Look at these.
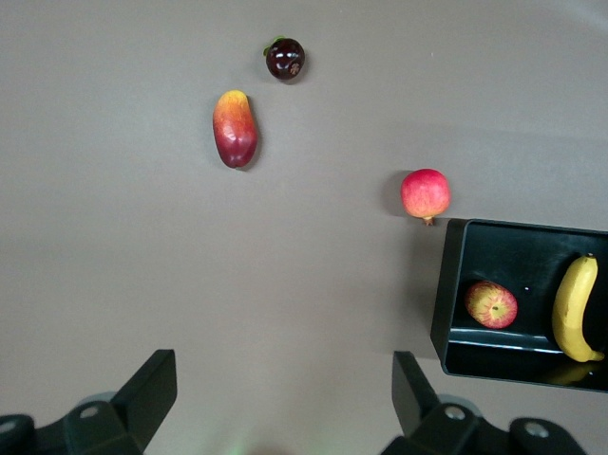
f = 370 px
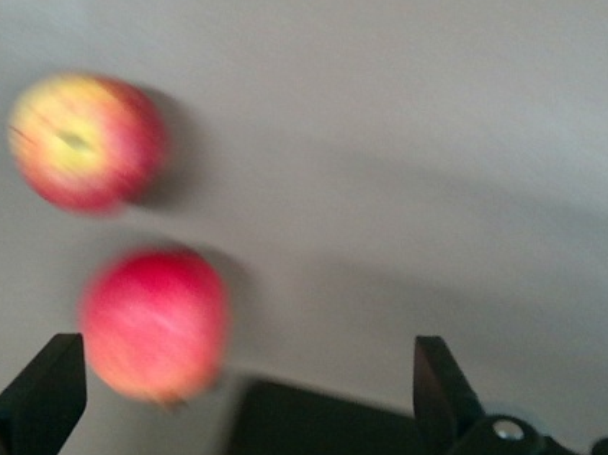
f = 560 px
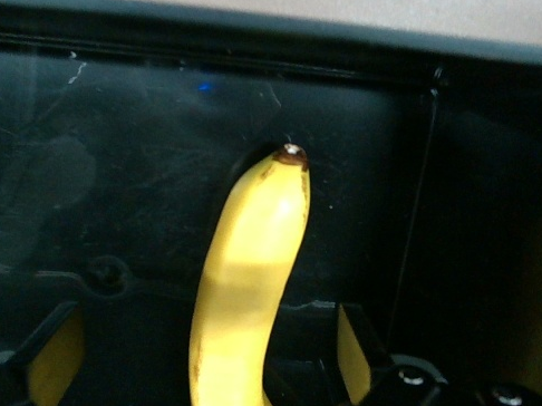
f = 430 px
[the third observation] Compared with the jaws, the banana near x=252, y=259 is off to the right.
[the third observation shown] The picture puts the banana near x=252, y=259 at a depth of 172 millimetres.
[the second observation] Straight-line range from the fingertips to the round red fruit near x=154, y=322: 121 millimetres.
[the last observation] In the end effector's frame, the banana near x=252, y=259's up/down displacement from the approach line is 24 millimetres up.
